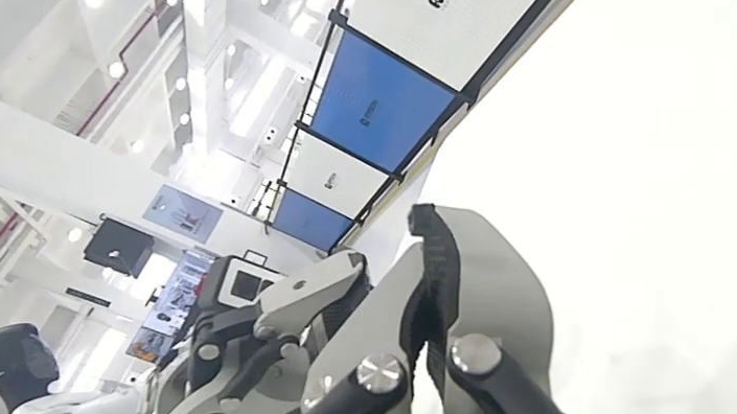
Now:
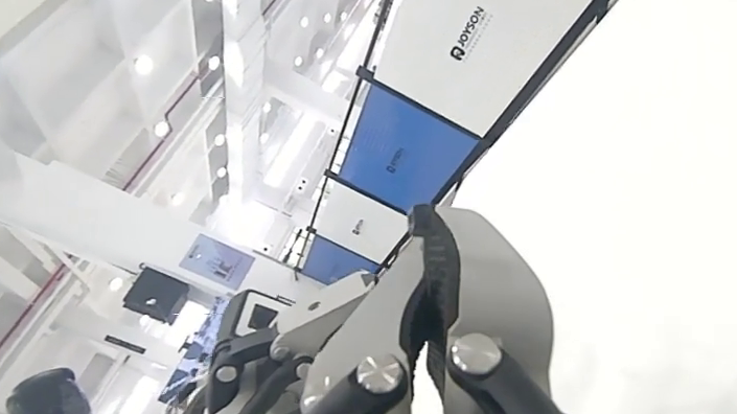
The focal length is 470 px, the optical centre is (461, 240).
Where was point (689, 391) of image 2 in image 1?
[677, 374]
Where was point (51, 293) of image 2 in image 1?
[5, 243]
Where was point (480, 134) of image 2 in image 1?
[457, 88]
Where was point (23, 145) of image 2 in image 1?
out of view
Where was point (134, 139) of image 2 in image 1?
[86, 80]
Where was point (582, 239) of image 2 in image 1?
[570, 212]
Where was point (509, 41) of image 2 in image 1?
out of view
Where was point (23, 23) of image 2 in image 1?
out of view
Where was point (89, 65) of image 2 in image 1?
out of view
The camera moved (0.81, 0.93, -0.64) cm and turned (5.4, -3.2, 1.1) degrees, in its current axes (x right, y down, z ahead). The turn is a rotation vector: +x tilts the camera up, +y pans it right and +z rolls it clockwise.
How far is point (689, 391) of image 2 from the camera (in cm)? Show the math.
In image 1: (677, 374)
Lens distortion: small
Corrected for the turn = (677, 374) rotated by (-5.4, 3.2, -1.1) degrees = (721, 423)
Shift in x = 721 − 689 = 32 px
Pixels from centre = 721 − 461 = 260 px
Depth = (focal length × move right − pixels from centre × move ahead) ÷ shift = (470 × 0.81 − 260 × (-0.64)) ÷ 32 = (380.7 − (-166.4)) ÷ 32 = 547.1 ÷ 32 = 17.1 cm
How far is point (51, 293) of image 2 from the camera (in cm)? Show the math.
In image 1: (5, 243)
Lens distortion: small
Corrected for the turn = (5, 243) rotated by (-5.4, 3.2, -1.1) degrees = (52, 294)
Shift in x = 52 − 51 = 1 px, too small to triangulate
Depth ≈ 432.0 cm
